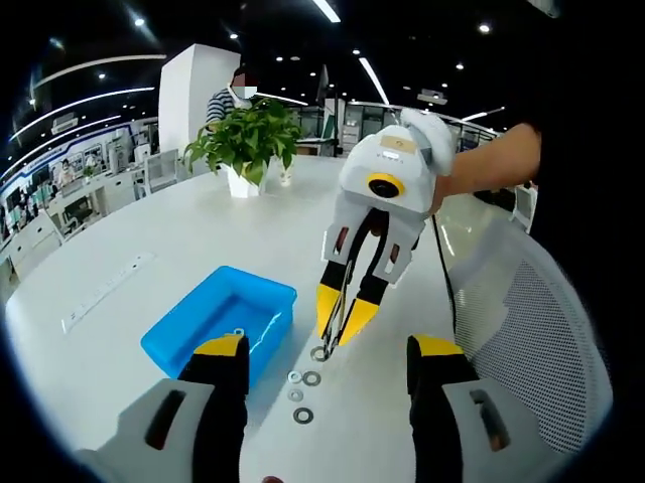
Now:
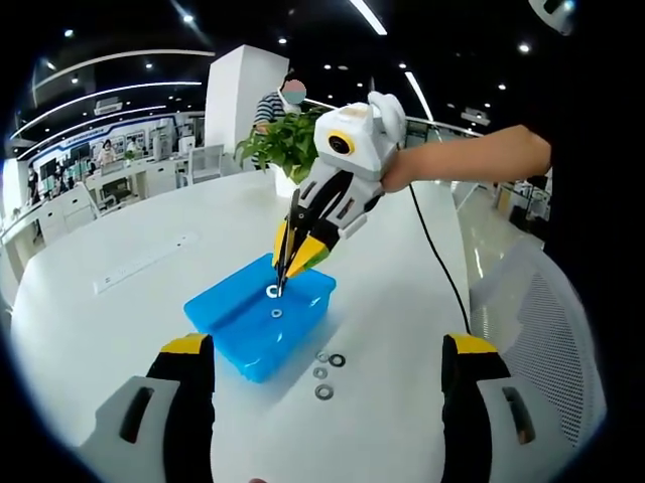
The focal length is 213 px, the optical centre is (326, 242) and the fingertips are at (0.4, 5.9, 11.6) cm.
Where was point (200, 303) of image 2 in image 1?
[157, 334]
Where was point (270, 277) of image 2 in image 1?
[228, 293]
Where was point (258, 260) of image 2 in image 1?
[212, 274]
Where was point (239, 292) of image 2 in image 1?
[196, 315]
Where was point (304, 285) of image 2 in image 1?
[264, 298]
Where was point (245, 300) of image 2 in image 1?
[204, 322]
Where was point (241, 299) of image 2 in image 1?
[200, 321]
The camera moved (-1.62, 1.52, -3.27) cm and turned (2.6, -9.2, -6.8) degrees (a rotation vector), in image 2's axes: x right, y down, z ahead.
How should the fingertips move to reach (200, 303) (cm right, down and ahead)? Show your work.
Match in image 1: (157, 334)
Lens distortion: too large to triangulate
Estimated depth: about 22.0 cm
Right of the camera: about -15.4 cm
Down from the camera: about 7.5 cm
Offset = (right, down, depth) - fingertips = (-15.4, 7.5, 22.0) - (0.4, 5.9, 11.6) = (-15.8, 1.6, 10.4) cm
Between the fingers? no
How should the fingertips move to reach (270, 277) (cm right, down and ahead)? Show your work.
Match in image 1: (228, 293)
Lens distortion: too large to triangulate
Estimated depth: about 32.9 cm
Right of the camera: about -8.9 cm
Down from the camera: about 5.6 cm
Offset = (right, down, depth) - fingertips = (-8.9, 5.6, 32.9) - (0.4, 5.9, 11.6) = (-9.3, -0.3, 21.3) cm
Between the fingers? no
